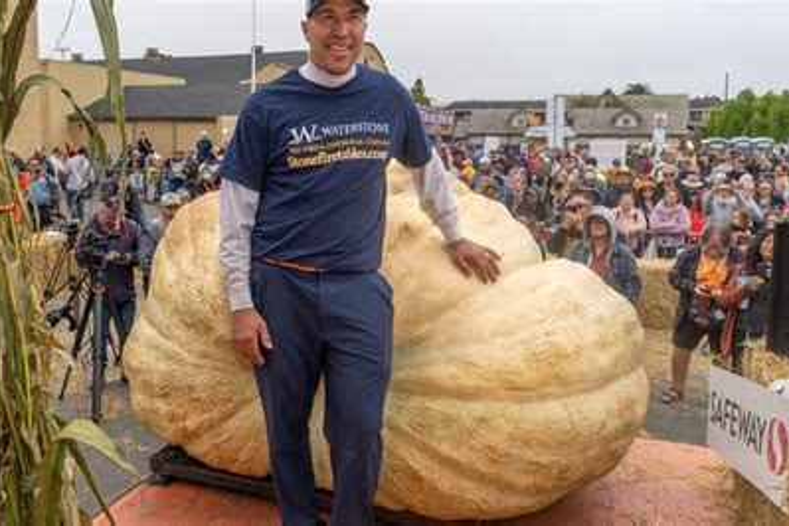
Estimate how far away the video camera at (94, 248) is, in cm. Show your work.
Edges: (90, 226), (90, 269)
Physical size ≈ 25.7 cm
Size in the image = 269 − 226 = 43 px
Focal length ≈ 920 px
Distance = focal length × physical size / size in the image = 920 × 25.7 / 43 = 549.9 cm
